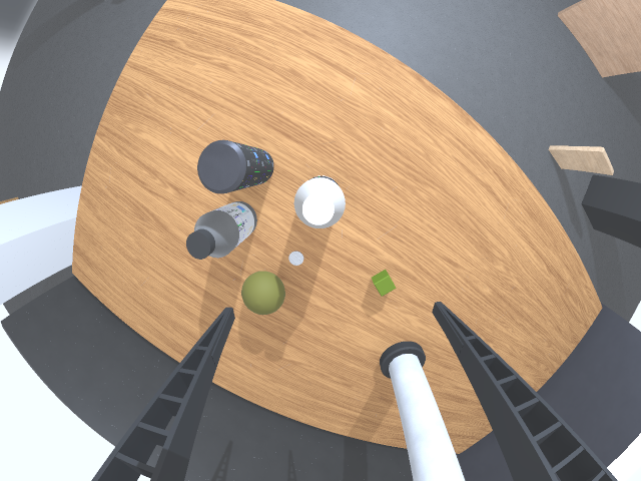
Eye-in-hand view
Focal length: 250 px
Is the bottle seen at x=319, y=202 at less than 9.8 cm from the camera? No
Looking at this photo, what's the depth of the cube seen at x=383, y=283 (cm)? 36 cm
What is the depth value of the spot at pixel x=306, y=263 (cm)? 39 cm
What's the depth of the ball seen at x=263, y=293 in this frame (cm)? 33 cm
Let me know the depth of the coin seen at x=295, y=258. Answer in cm. 38 cm
I'd like the distance from the camera to the can seen at x=233, y=166. Answer in cm. 22 cm
